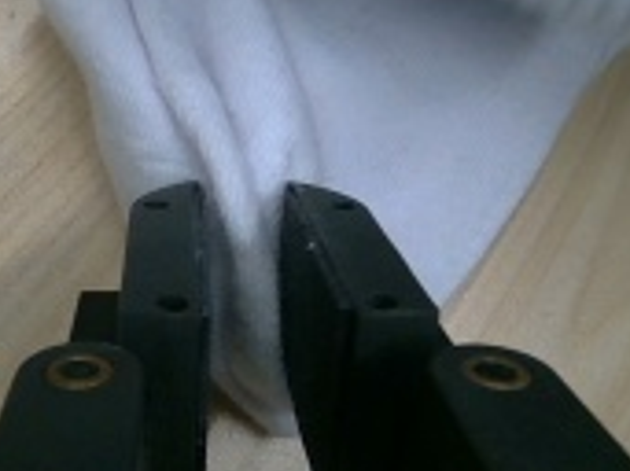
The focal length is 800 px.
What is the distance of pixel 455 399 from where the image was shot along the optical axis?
62 mm

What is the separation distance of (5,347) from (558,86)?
9.7 cm

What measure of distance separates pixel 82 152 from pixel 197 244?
4.4 cm

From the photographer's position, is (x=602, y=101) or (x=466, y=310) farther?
(x=602, y=101)

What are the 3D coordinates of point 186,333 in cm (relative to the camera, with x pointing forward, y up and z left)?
(6.6, -0.8, 1.1)

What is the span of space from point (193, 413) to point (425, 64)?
75mm

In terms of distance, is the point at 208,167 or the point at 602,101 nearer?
the point at 208,167

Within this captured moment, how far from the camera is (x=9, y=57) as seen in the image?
4.48 inches

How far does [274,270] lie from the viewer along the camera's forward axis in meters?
0.096

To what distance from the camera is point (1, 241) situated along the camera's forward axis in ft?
0.350

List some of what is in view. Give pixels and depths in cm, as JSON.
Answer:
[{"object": "sock", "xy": [329, 71], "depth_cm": 11.6}]

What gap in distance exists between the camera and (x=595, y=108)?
6.20 inches

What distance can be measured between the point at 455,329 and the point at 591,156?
49 millimetres

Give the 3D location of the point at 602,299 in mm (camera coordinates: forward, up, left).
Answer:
(146, -11, -48)

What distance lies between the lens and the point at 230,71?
99 millimetres

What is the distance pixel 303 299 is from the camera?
0.083 m

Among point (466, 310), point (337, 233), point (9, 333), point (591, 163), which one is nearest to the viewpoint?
point (337, 233)

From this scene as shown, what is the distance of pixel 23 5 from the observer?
0.117 meters
